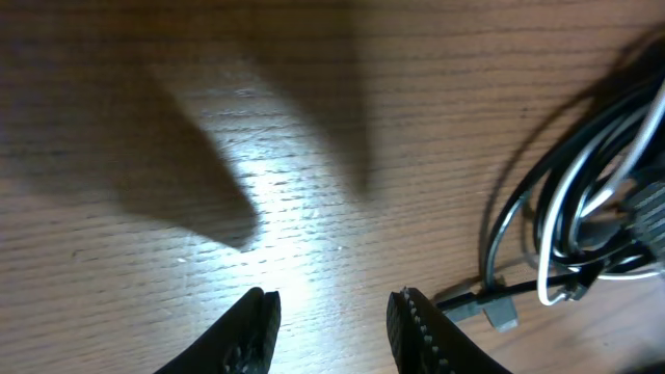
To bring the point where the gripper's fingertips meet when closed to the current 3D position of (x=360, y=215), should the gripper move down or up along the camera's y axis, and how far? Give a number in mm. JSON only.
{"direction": "up", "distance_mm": 24}

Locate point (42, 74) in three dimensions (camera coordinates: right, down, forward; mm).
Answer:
(-57, -22, 65)

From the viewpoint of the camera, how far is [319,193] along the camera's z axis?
10.3 cm

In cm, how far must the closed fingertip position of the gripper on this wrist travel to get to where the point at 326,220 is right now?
2.7

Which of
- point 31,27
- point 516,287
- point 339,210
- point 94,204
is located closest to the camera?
point 31,27

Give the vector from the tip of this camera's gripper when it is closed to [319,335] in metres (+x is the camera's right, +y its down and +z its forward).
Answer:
(-0.006, 0.029, 0.048)

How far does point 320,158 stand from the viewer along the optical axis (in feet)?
0.32

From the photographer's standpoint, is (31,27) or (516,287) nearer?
(31,27)

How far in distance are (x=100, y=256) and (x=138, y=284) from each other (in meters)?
0.01

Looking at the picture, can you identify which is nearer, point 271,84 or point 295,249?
point 271,84

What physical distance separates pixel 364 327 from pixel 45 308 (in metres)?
0.12

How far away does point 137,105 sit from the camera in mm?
74

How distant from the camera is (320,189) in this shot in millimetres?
102

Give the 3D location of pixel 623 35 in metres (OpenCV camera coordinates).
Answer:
(0.093, -0.049, 0.108)

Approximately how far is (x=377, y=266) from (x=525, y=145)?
7.0 cm

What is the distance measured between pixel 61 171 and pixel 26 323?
5.3cm

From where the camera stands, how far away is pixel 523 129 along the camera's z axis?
11.6cm

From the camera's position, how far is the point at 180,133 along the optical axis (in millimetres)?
80

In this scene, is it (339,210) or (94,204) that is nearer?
(94,204)

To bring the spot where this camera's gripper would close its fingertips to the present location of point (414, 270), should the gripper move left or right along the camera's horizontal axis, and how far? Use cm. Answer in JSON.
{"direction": "right", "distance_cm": 3.4}

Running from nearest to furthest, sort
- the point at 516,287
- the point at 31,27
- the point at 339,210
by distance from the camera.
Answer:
the point at 31,27 < the point at 339,210 < the point at 516,287

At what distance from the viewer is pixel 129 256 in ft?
0.31

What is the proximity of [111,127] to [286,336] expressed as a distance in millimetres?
101

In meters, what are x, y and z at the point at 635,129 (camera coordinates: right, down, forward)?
(0.107, -0.021, 0.119)

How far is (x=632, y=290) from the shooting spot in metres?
0.24

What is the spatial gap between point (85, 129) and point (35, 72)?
13mm

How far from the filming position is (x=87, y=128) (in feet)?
0.24
